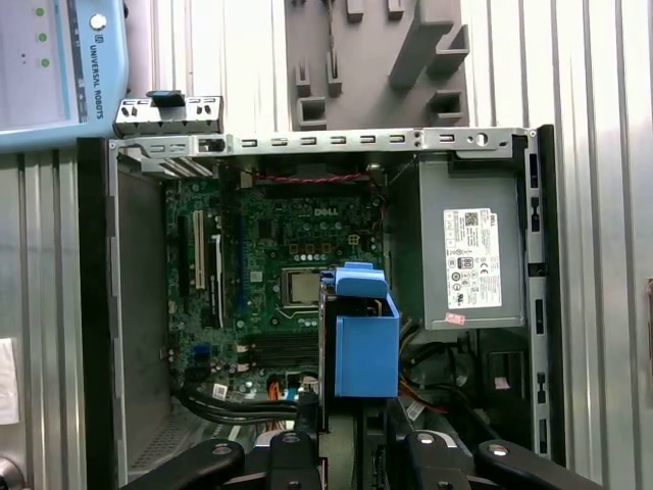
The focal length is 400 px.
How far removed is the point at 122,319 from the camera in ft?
1.01

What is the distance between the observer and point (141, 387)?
1.248 feet

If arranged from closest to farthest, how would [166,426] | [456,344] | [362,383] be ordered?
[362,383]
[166,426]
[456,344]

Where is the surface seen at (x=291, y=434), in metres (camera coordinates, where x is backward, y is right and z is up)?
(-0.114, -0.010, -0.052)

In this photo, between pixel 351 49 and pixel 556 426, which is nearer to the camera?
pixel 556 426

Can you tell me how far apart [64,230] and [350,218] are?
0.33 m

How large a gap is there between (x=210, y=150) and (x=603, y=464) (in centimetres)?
56.2

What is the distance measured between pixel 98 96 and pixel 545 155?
1.443 feet

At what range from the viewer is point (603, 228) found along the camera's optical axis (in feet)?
1.57

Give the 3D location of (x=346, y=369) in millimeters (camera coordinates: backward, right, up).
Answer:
(-124, 6, -37)

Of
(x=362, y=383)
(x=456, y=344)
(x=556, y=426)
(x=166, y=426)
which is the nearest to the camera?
(x=362, y=383)

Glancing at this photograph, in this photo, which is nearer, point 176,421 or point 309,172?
point 309,172

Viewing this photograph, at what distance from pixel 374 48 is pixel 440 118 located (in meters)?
0.12

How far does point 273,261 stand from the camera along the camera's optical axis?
0.45 meters

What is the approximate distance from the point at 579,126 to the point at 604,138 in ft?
0.11

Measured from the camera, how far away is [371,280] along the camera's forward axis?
0.427 ft

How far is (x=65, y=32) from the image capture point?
1.435ft

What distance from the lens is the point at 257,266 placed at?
17.83 inches

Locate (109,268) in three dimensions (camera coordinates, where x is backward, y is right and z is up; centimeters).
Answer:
(-29.8, -16.2, -1.4)

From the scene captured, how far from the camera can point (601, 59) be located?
0.48 meters

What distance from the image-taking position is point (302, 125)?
432 mm

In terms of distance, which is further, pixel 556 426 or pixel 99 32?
pixel 99 32

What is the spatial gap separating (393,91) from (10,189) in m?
0.46
